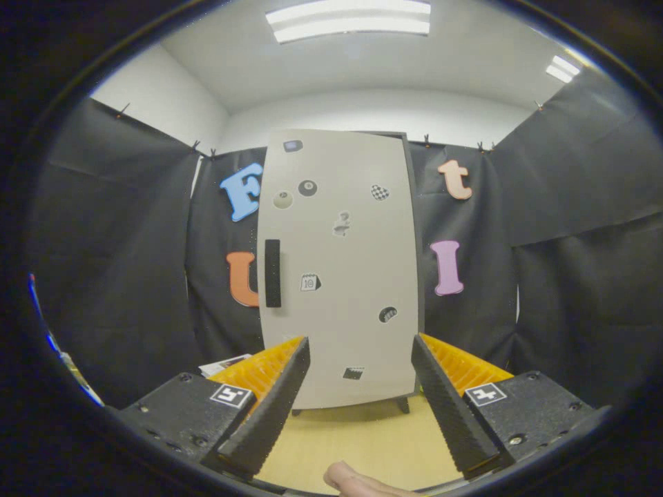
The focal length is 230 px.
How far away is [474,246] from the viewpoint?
3.217 ft

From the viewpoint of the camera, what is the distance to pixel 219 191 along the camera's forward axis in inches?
49.35

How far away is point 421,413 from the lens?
463 mm

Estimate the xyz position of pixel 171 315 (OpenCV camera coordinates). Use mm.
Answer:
(-900, 406, 969)

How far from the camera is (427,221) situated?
1.033 meters

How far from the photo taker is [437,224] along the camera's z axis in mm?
1027

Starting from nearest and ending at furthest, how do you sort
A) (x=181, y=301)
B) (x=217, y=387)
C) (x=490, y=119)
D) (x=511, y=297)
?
1. (x=217, y=387)
2. (x=511, y=297)
3. (x=181, y=301)
4. (x=490, y=119)

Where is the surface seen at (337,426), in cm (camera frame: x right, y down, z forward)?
(-0.3, 58.6, 45.1)

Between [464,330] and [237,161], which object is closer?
[464,330]

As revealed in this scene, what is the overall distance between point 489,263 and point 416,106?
1.697m

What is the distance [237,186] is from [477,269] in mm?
1432

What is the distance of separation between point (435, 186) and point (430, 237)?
0.326m

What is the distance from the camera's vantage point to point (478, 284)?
0.948m

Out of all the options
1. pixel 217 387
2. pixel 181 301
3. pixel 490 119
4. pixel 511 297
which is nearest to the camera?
pixel 217 387

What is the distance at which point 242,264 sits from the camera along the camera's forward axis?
3.722 ft

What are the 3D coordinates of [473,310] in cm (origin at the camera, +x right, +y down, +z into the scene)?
(70.8, 35.5, 93.7)

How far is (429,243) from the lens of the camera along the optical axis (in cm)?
102.0

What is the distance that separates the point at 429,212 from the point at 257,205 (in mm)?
903

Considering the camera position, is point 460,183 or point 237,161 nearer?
point 460,183

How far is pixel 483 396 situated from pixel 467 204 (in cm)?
120.0

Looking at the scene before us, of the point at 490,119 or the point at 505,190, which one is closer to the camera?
the point at 505,190

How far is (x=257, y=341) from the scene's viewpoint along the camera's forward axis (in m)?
1.058

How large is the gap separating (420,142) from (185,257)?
5.229ft
